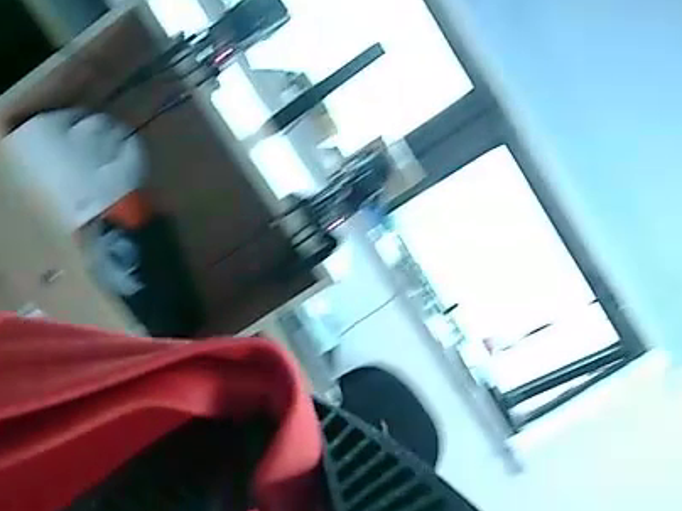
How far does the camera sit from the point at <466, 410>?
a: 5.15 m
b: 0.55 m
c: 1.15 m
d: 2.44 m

d: 2.44 m

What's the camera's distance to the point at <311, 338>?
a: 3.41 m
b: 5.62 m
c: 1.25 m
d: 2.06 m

d: 2.06 m

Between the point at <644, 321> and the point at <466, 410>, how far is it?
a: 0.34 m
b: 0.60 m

b: 0.60 m

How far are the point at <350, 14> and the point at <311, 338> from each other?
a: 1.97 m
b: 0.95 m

b: 0.95 m

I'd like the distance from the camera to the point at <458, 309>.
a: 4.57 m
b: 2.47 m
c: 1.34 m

b: 2.47 m

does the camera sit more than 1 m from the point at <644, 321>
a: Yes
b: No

a: Yes

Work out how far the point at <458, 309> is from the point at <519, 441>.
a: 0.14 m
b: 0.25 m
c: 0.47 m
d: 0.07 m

c: 0.47 m

